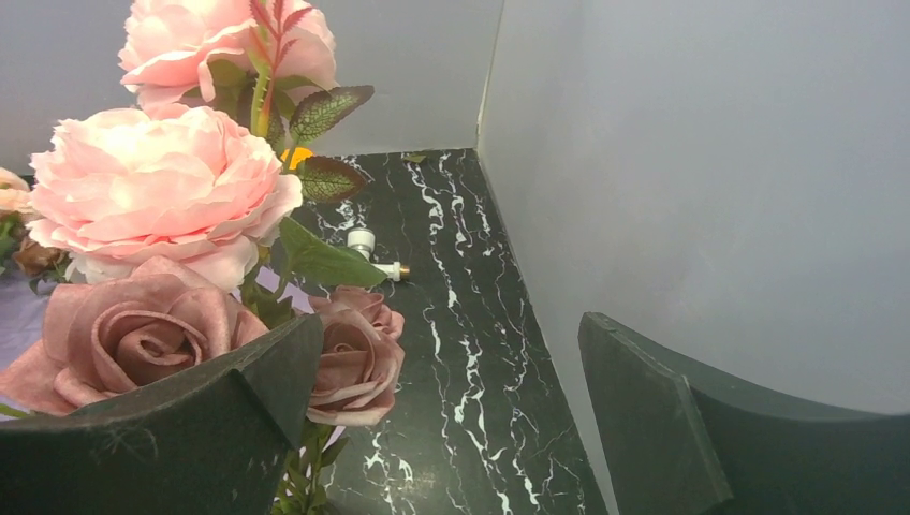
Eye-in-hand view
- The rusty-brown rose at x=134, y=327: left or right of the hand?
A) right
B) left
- B)
